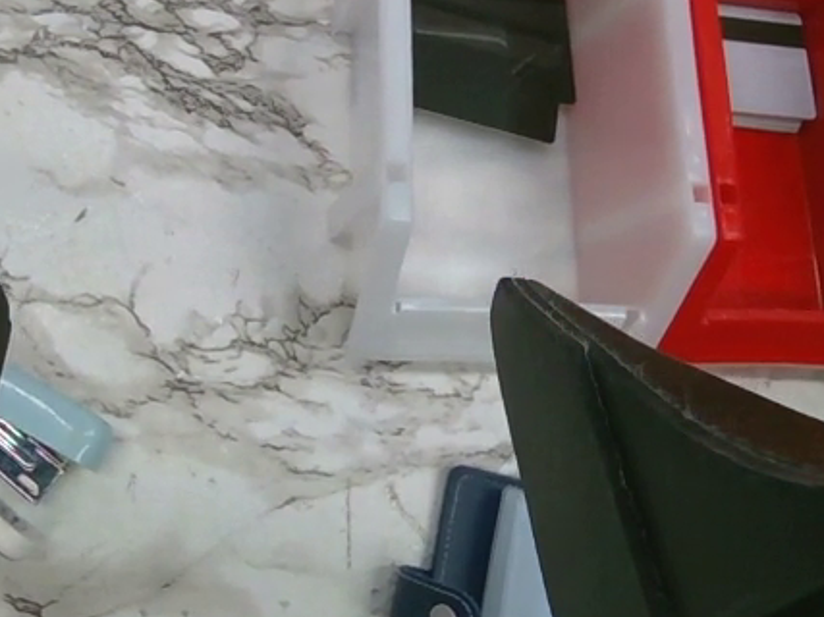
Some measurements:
Q: Operator check: the white bin located at (469,207) left or right of TCP?
A: Right
Q: Give the depth of the white bin located at (469,207) relative to the camera. (Unit: centimetres) A rough figure will do.
A: 36 centimetres
